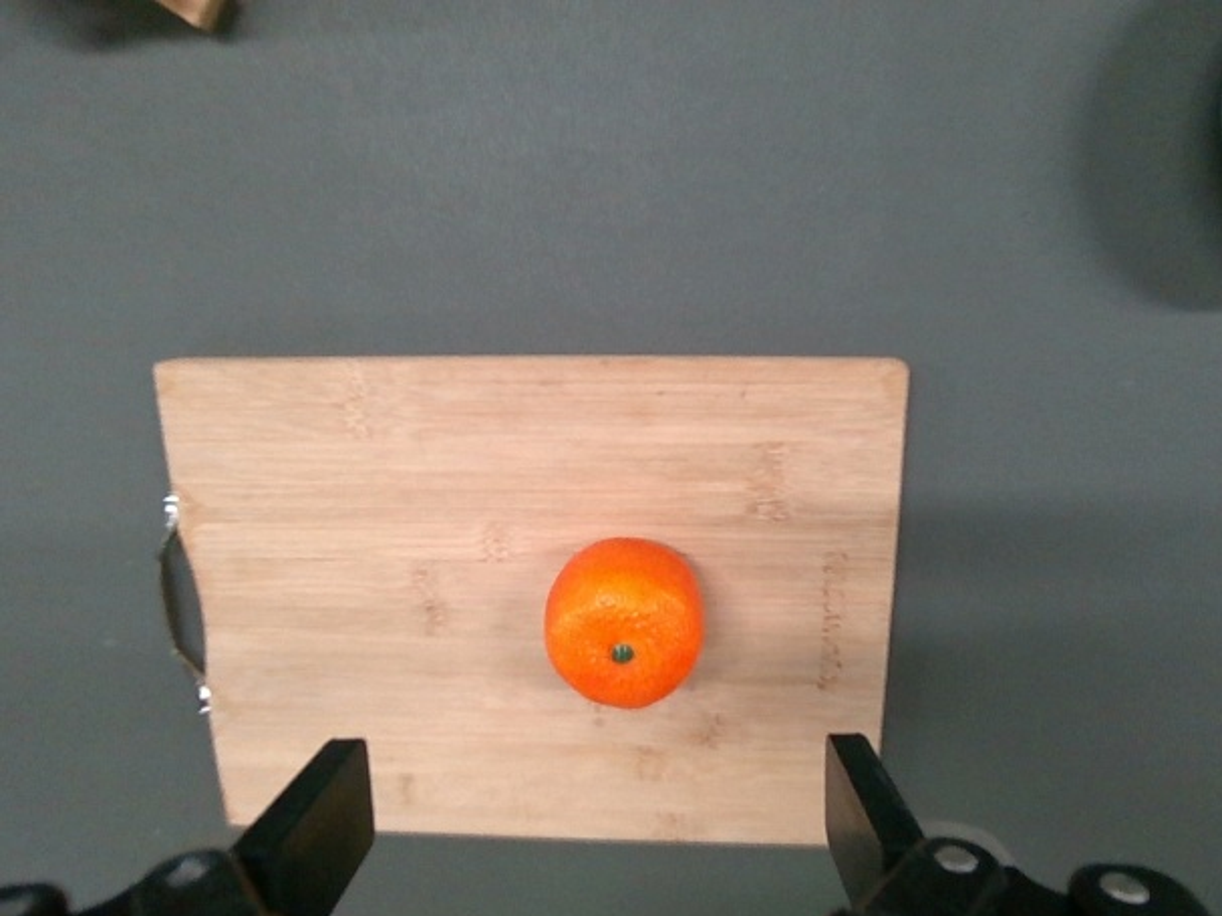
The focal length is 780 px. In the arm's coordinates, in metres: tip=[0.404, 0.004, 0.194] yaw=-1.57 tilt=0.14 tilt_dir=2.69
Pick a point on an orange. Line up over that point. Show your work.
Orange: at (625, 604)
Going straight down, the gripper lands at: (648, 562)
Gap right in the image ≈ -0.008 m
Gap up in the image ≈ -0.012 m
Image right, in the arm's axes = (cos(yaw), sin(yaw)) = (cos(-1.57), sin(-1.57)) = (0.001, -1.000)
Image up, in the arm's axes = (-sin(yaw), cos(yaw)) = (1.000, 0.001)
Move = gap right × image right + gap up × image up = -0.008 × (0.001, -1.000) + (-0.012) × (1.000, 0.001) = (-0.012, 0.008) m
Goal = tip + move = (0.404, 0.004) + (-0.012, 0.008) = (0.392, 0.012) m
Length of the move = √((-0.012)² + 0.008²) = 0.014 m
Lined up before moving (within 0.02 m)? 0.014 < 0.02, so yes
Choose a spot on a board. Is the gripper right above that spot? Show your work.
Board: at (387, 512)
Going straight down, the gripper lands at: (648, 562)
Gap right in the image ≈ -0.122 m
Gap up in the image ≈ 0.013 m
Image right, in the arm's axes = (cos(yaw), sin(yaw)) = (cos(-1.57), sin(-1.57)) = (0.001, -1.000)
Image up, in the arm's axes = (-sin(yaw), cos(yaw)) = (1.000, 0.001)
Move = gap right × image right + gap up × image up = -0.122 × (0.001, -1.000) + 0.013 × (1.000, 0.001) = (0.013, 0.122) m
Goal = tip + move = (0.404, 0.004) + (0.013, 0.122) = (0.417, 0.126) m
Length of the move = √(0.013² + 0.122²) = 0.123 m
Lined up (within 0.02 m)? 0.123 ≥ 0.02, so no
